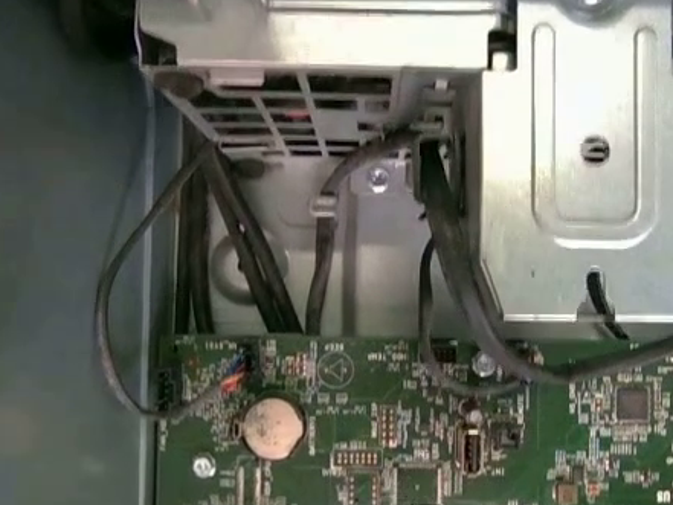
Measure how far the spot at (28,313) and the metal drive cage at (582,139) are from each other.
1: 290 mm
2: 192 mm
3: 126 mm
4: 83 mm
3
Could you check if the spot at (286,2) is closer to the camera than 200 mm?
1: No
2: Yes
2
Say the depth of the spot at (377,73).
1: 194 mm
2: 136 mm
2
